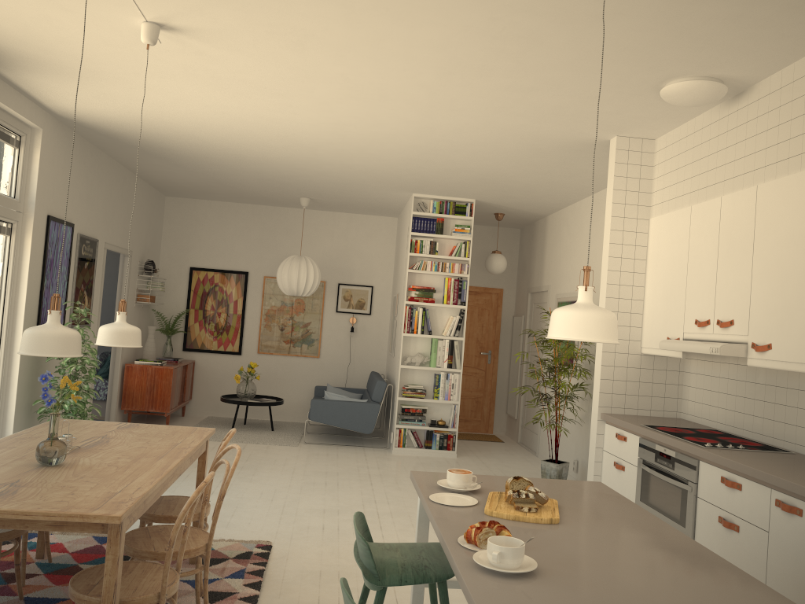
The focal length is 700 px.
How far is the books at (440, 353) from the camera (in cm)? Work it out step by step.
Opposite edges: (441, 339), (439, 367)
Actual span ≈ 32.4 cm
Span in pixels = √((441 − 439)² + (367 − 339)²) = 28 px
Depth = focal length × actual span ÷ span in pixels = 700 × 32.4 ÷ 28 = 810.0 cm
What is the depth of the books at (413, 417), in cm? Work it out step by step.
Opposite edges: (397, 417), (426, 418)
Actual span ≈ 31.6 cm
Span in pixels = √((426 − 397)² + (418 − 417)²) = 29 px
Depth = focal length × actual span ÷ span in pixels = 700 × 31.6 ÷ 29 = 762.8 cm
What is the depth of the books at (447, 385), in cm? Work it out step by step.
Opposite edges: (448, 372), (446, 400)
Actual span ≈ 31.1 cm
Span in pixels = √((448 − 446)² + (400 − 372)²) = 28 px
Depth = focal length × actual span ÷ span in pixels = 700 × 31.1 ÷ 28 = 777.5 cm
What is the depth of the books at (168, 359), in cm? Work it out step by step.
Opposite edges: (155, 359), (182, 360)
Actual span ≈ 33.9 cm
Span in pixels = √((182 − 155)² + (360 − 359)²) = 27 px
Depth = focal length × actual span ÷ span in pixels = 700 × 33.9 ÷ 27 = 878.9 cm
